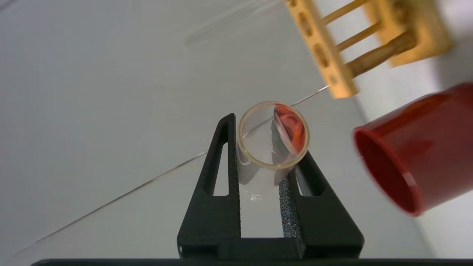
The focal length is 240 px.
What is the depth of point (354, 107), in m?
0.410
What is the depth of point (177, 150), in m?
0.439
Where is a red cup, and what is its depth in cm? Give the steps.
Pixel: (414, 144)
Endpoints: (409, 103), (453, 198)
Apparent size = √((453 - 409)² + (198 - 103)²) = 105 px
Real size ≈ 7.6 cm
Depth = focal length · real size / apparent size = 240 · 7.6 / 105 = 17.4 cm
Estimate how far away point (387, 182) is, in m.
0.226
